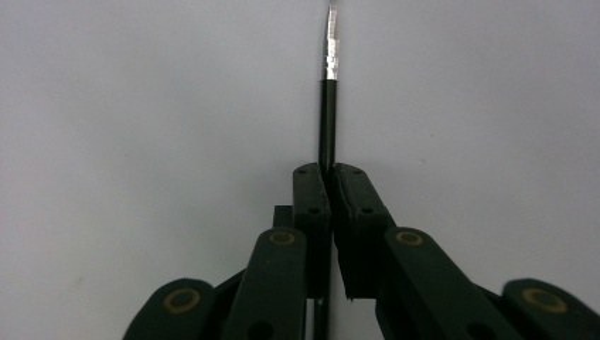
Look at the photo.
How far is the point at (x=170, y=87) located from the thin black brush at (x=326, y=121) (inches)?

About 2.3 in apart.

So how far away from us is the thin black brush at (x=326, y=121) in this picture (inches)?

It's roughly 4.3 in from the lens.

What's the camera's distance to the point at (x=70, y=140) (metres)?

Close to 0.114 m.

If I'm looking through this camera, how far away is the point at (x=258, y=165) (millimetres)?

I'd say 112 mm.

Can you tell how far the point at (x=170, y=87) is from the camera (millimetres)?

112 mm or so.

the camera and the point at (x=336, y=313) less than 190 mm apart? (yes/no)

Yes.

